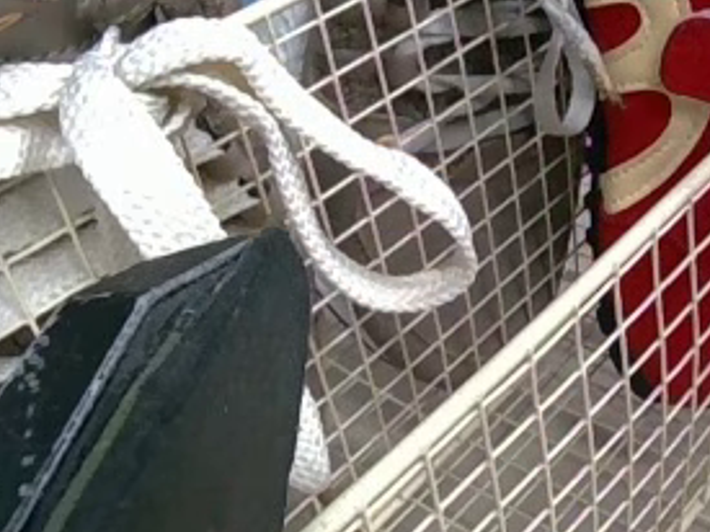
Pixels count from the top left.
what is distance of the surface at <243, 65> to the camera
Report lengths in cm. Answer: 16.9 centimeters.
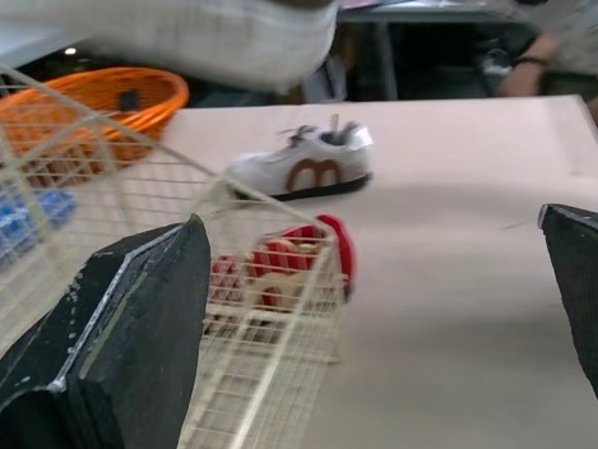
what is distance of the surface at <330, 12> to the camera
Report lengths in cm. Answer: 23.1 centimeters.
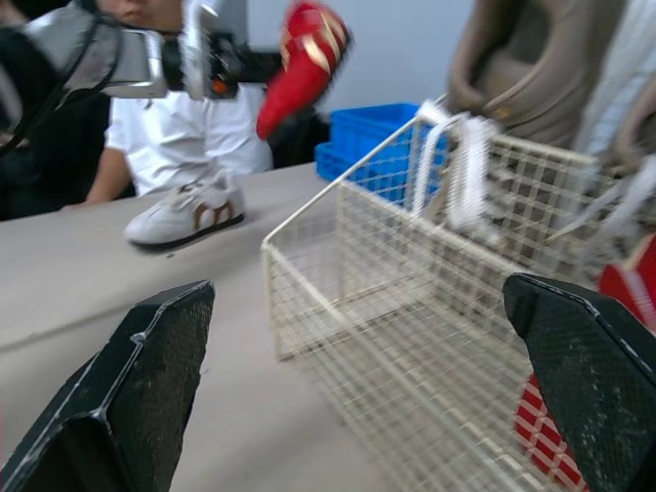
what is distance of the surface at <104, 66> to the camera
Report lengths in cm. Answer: 34.1 centimeters.
